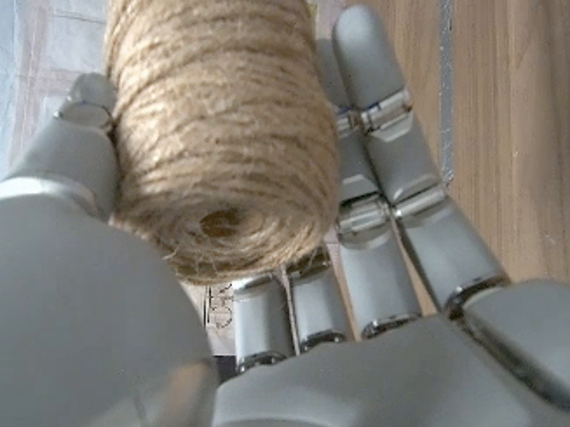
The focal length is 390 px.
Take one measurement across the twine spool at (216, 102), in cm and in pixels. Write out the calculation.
True size: about 5.0 cm
Edge pixels: (116, 108), (325, 97)
Size in the image = sqrt((325 - 116)^2 + (108 - 97)^2) = 209 px
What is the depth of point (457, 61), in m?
0.350
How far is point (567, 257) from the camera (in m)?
0.236
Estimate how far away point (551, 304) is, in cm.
6.9
